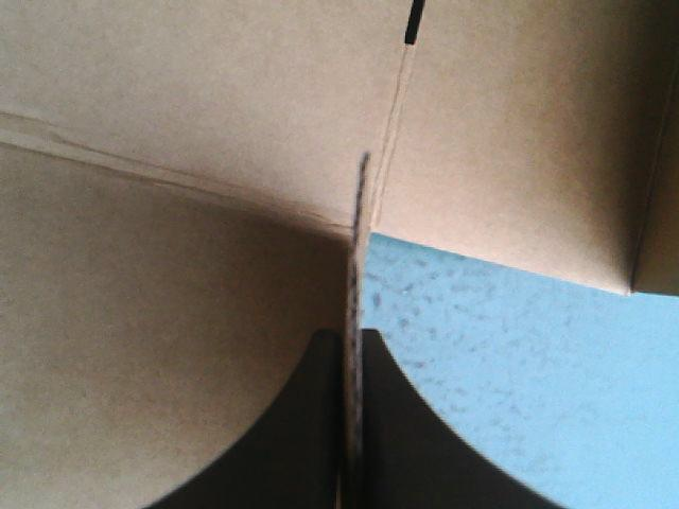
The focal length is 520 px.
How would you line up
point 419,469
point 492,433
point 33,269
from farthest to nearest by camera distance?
point 492,433, point 33,269, point 419,469

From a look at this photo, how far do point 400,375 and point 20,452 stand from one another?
4.84 inches

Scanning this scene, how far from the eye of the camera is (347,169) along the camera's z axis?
0.19 metres

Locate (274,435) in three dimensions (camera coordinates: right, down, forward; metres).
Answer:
(-0.009, 0.030, 0.077)

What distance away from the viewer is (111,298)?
0.16 metres

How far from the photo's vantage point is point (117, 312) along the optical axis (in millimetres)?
159

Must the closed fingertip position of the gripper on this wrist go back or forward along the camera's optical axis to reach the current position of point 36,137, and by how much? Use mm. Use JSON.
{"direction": "forward", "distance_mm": 25}

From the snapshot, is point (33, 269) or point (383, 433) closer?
point (383, 433)

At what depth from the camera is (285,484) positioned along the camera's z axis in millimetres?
64

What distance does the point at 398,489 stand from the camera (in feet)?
0.20

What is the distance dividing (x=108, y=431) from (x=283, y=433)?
10.9cm

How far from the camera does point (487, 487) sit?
0.207 feet

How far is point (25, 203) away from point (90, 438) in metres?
0.07

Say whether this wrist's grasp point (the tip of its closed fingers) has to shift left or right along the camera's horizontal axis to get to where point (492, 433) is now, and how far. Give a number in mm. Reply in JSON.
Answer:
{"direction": "right", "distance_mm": 64}

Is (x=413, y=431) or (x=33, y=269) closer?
(x=413, y=431)

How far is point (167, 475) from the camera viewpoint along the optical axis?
170mm

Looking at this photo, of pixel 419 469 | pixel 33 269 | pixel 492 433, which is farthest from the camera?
pixel 492 433

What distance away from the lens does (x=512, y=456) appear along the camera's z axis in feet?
0.75

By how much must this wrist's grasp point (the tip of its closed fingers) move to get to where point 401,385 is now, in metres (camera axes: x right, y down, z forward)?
(0.010, -0.005, -0.030)

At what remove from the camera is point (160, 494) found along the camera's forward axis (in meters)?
0.17

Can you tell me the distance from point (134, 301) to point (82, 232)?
2.5cm

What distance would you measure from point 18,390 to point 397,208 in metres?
0.13

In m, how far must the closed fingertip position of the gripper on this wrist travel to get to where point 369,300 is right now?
0.07

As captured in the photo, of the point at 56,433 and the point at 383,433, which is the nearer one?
the point at 383,433

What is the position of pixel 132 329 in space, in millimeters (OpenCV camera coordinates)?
(-63, 30, 161)

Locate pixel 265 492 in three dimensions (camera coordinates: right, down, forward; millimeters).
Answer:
(-8, 31, 62)

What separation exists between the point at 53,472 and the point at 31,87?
11.2cm
